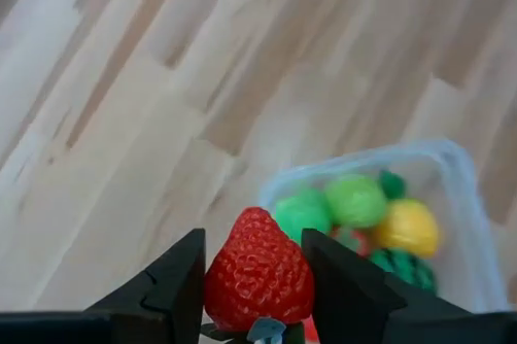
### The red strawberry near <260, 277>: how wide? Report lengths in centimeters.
2.8

